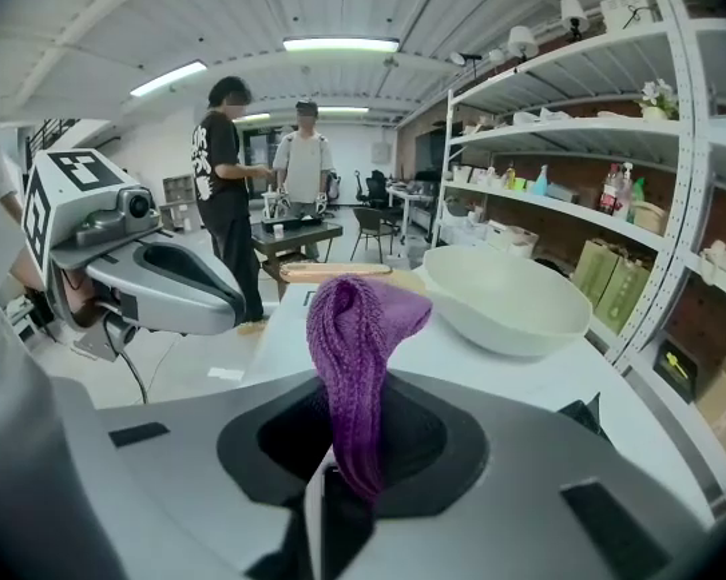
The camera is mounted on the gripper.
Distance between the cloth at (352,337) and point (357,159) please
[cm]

Approximately 598.8 cm

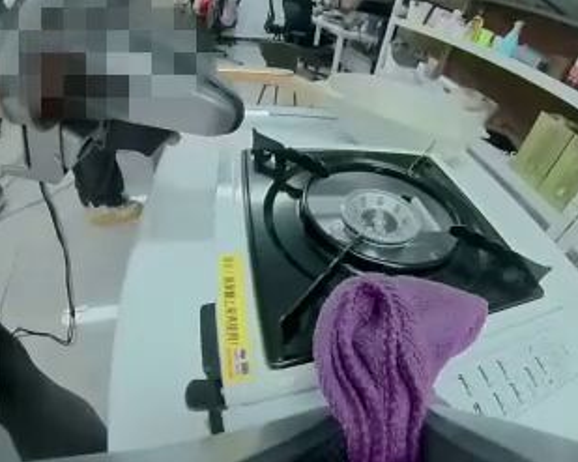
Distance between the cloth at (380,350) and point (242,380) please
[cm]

Approximately 7.4 cm

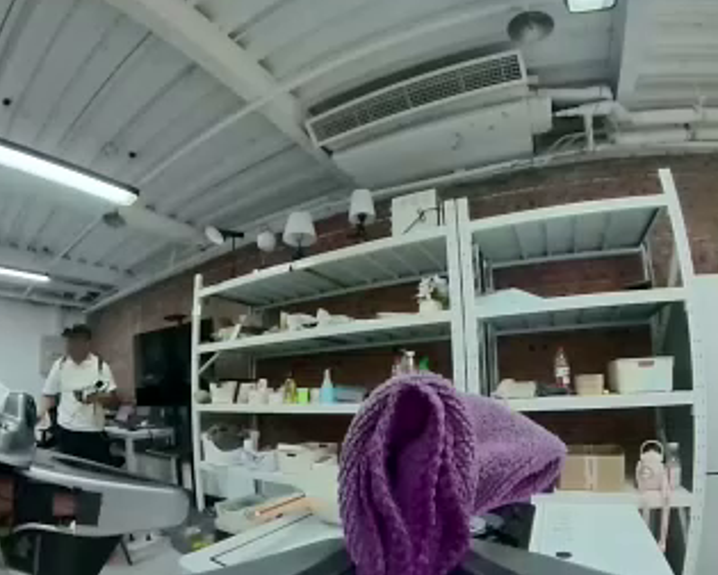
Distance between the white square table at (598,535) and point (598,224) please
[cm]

Approximately 151.1 cm

